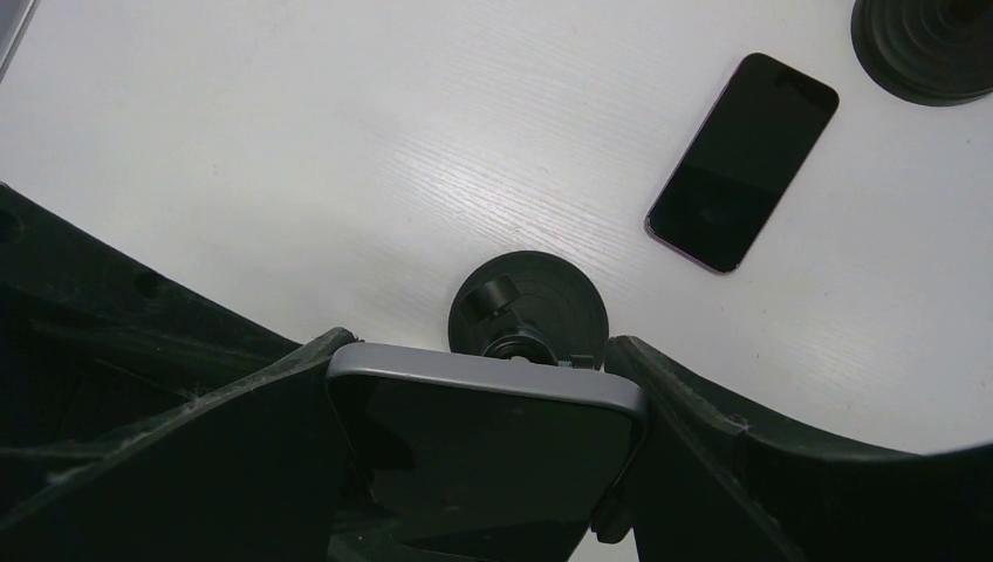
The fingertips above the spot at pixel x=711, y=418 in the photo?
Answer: Yes.
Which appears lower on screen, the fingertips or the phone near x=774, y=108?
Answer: The fingertips are lower in the image.
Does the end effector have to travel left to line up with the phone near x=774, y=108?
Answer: no
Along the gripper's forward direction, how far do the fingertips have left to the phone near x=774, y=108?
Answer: 22.9 cm or so.
